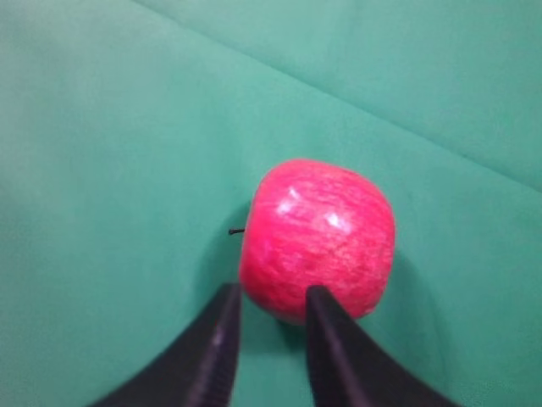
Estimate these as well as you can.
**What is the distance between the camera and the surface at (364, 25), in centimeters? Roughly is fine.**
Looks like 26 centimeters.

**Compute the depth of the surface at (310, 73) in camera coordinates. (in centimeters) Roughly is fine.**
Estimated at 25 centimeters.

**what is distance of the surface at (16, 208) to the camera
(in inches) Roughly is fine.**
10 inches.

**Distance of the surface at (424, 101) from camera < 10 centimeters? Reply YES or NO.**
NO.

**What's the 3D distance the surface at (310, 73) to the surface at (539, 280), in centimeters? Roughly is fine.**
Around 18 centimeters, point to point.

